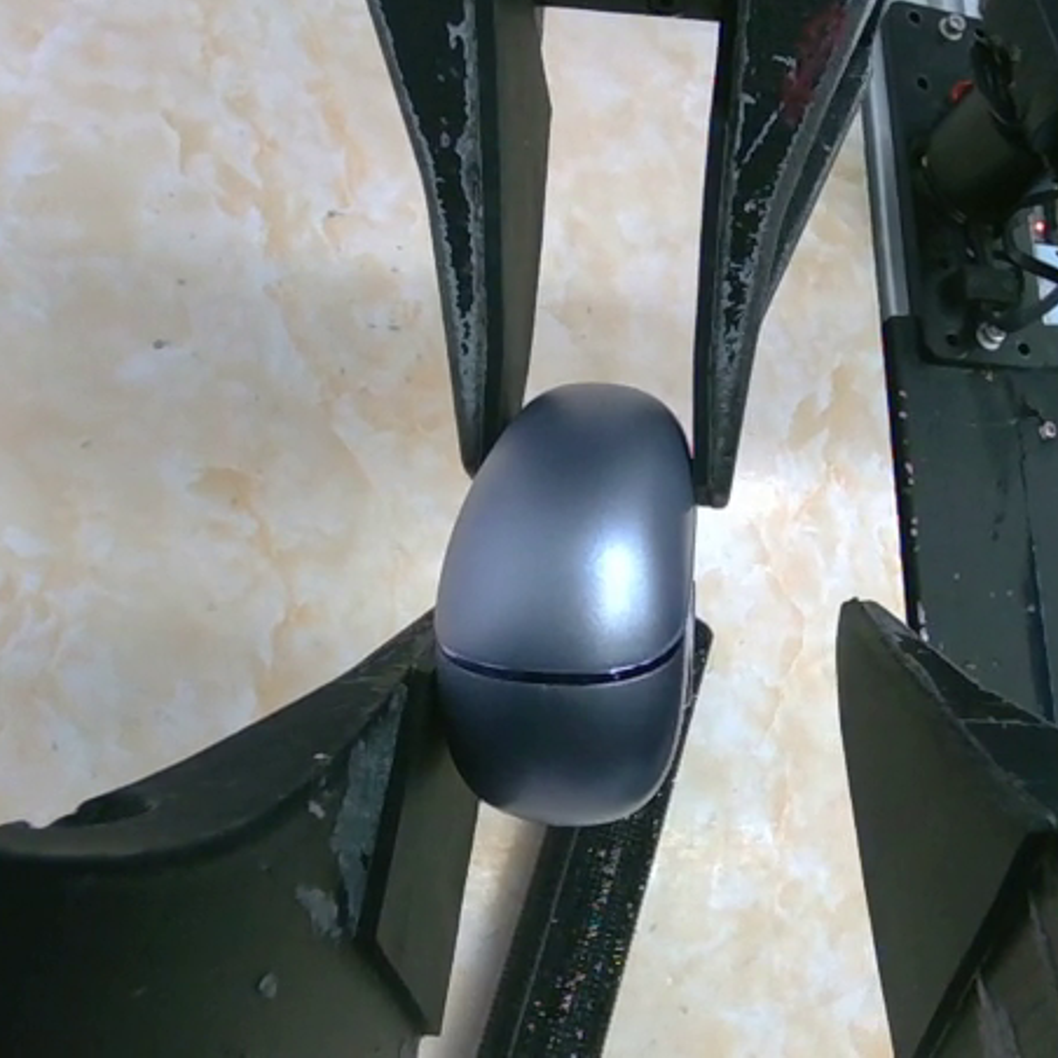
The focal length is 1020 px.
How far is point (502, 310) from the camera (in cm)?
12.5
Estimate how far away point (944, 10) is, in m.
0.534
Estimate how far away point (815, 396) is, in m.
0.454
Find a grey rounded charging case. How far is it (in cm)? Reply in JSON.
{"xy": [565, 588], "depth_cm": 10.4}
